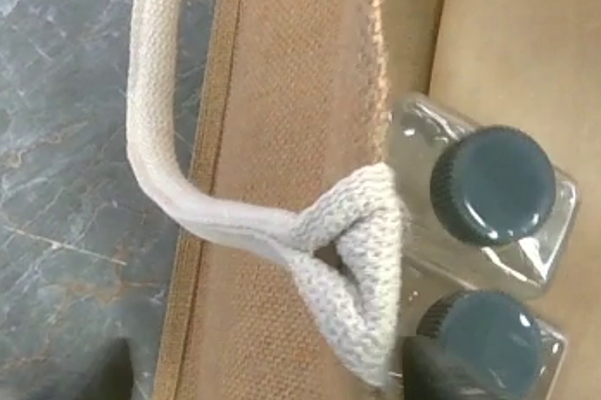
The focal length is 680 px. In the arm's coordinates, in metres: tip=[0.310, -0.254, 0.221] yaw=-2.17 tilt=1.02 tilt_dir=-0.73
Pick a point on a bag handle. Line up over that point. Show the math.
Bag handle: at (358, 216)
Going straight down, the gripper lands at: (188, 348)
Error right in the picture ≈ 0.009 m
Error up in the picture ≈ 0.023 m
Picture right, in the arm's axes = (cos(yaw), sin(yaw)) = (cos(-2.17), sin(-2.17)) = (-0.564, -0.826)
Picture up, in the arm's axes = (-sin(yaw), cos(yaw)) = (0.826, -0.564)
Move = error right × picture right + error up × picture up = 0.009 × (-0.564, -0.826) + 0.023 × (0.826, -0.564) = (0.014, -0.020) m
New position = tip + move = (0.310, -0.254) + (0.014, -0.020) = (0.324, -0.274) m
Length of the move = √(0.014² + (-0.020)²) = 0.024 m
Already lined up (within 0.02 m)? 0.024 ≥ 0.02, so no
